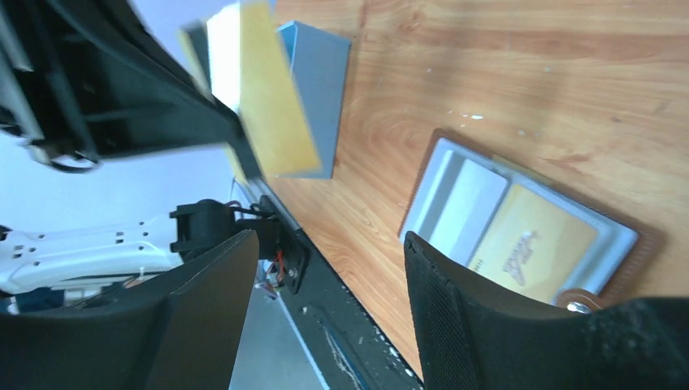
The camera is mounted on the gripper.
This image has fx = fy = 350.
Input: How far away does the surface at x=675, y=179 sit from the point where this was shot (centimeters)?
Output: 16 cm.
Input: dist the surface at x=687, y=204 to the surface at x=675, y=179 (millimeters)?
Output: 12 mm.
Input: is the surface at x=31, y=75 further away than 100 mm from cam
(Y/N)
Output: Y.
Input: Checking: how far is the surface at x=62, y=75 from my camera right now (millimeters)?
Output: 169 mm.
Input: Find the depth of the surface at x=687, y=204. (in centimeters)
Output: 16 cm.
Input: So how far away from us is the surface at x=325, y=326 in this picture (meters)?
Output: 0.42 m.
